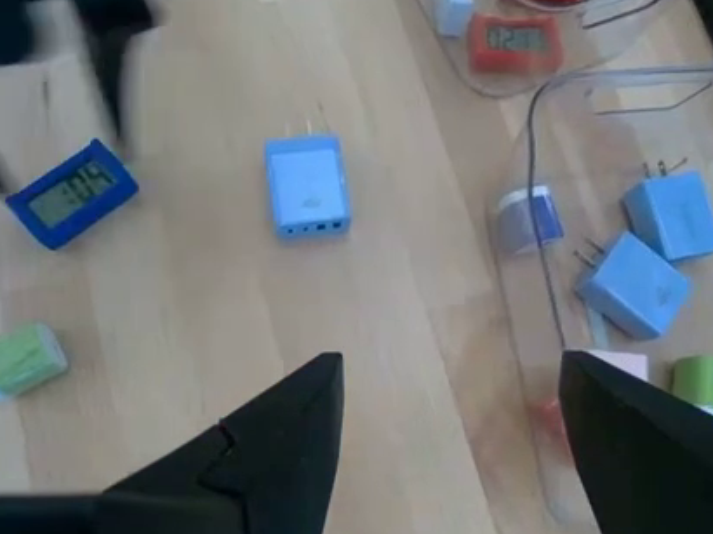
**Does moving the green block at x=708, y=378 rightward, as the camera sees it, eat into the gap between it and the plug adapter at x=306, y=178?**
no

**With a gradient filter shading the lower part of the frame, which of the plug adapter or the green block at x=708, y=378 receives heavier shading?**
the green block

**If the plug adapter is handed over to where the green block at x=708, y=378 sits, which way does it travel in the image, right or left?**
right

